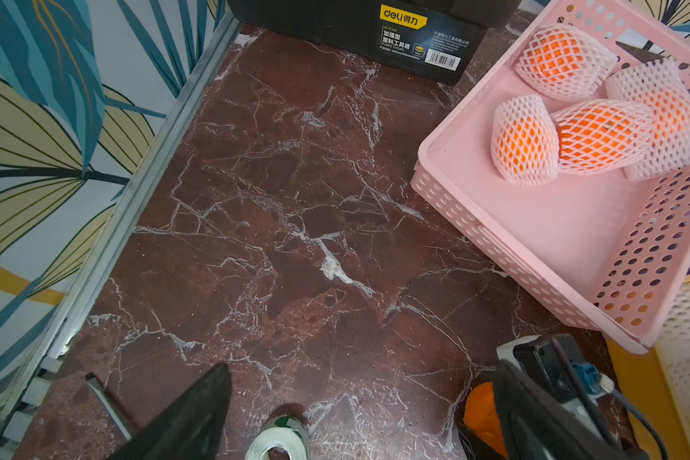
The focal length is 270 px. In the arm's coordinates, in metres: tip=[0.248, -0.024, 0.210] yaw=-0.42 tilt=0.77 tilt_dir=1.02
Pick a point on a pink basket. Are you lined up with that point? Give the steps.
Pink basket: pixel (595, 240)
Where the gripper would land if lowered straight down: (338, 328)
Gap right in the picture ≈ 0.318 m
Gap up in the picture ≈ 0.095 m
Picture right, in the arm's axes = (cos(yaw), sin(yaw)) = (cos(-0.42), sin(-0.42)) = (0.913, -0.408)
Picture up, in the arm's axes = (-sin(yaw), cos(yaw)) = (0.408, 0.913)
Move = gap right * picture right + gap up * picture up = 0.318 * (0.913, -0.408) + 0.095 * (0.408, 0.913) = (0.329, -0.043) m
Goal = tip + move = (0.248, -0.024) + (0.329, -0.043) = (0.577, -0.067) m
Length of the move = sqrt(0.329^2 + (-0.043)^2) = 0.332 m
Lined up (within 0.02 m)? 0.332 >= 0.02, so no
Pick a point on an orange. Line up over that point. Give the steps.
Orange: pixel (482, 421)
Where the gripper would land if lowered straight down: (338, 328)
Gap right in the picture ≈ 0.131 m
Gap up in the picture ≈ -0.073 m
Picture right, in the arm's axes = (cos(yaw), sin(yaw)) = (cos(-0.42), sin(-0.42)) = (0.913, -0.408)
Picture up, in the arm's axes = (-sin(yaw), cos(yaw)) = (0.408, 0.913)
Move = gap right * picture right + gap up * picture up = 0.131 * (0.913, -0.408) + (-0.073) * (0.408, 0.913) = (0.090, -0.120) m
Goal = tip + move = (0.248, -0.024) + (0.090, -0.120) = (0.338, -0.144) m
Length of the move = sqrt(0.090^2 + (-0.120)^2) = 0.150 m
Lined up before the move (within 0.02 m)? 0.150 >= 0.02, so no
